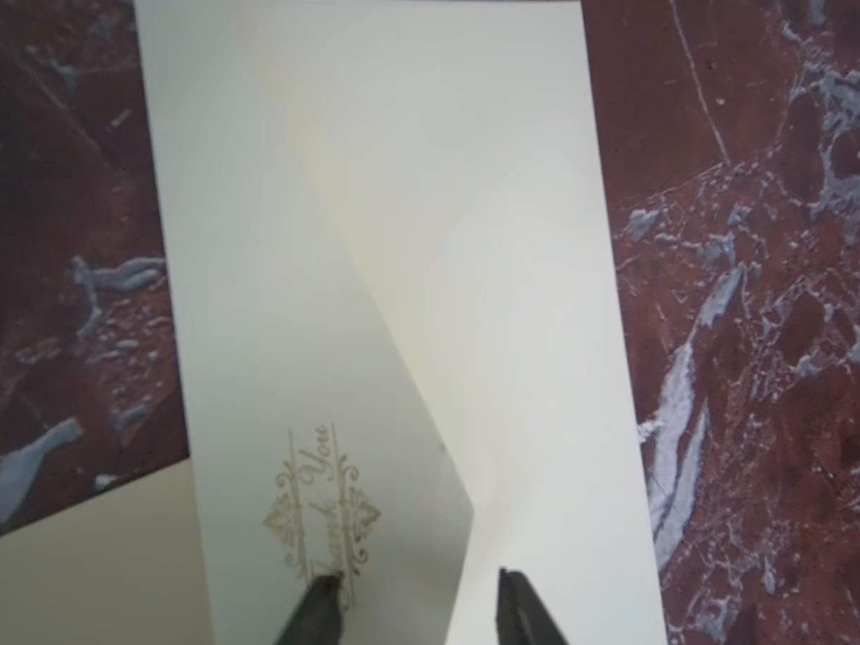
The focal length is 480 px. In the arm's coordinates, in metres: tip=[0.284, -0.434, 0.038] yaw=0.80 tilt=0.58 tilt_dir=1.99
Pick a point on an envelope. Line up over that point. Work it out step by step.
Envelope: pixel (371, 192)
Going straight down, the gripper lands at: (397, 552)
Gap right in the picture ~ -0.007 m
Gap up in the picture ~ 0.081 m
Picture right, in the arm's axes = (cos(yaw), sin(yaw)) = (cos(0.80), sin(0.80)) = (0.697, 0.717)
Picture up, in the arm's axes = (-sin(yaw), cos(yaw)) = (-0.717, 0.697)
Move = gap right * picture right + gap up * picture up = -0.007 * (0.697, 0.717) + 0.081 * (-0.717, 0.697) = (-0.063, 0.051) m
New position = tip + move = (0.284, -0.434) + (-0.063, 0.051) = (0.221, -0.383) m
Length of the move = sqrt((-0.063)**2 + 0.051**2) = 0.081 m
Lined up before the move (within 0.02 m)? 0.081 >= 0.02, so no
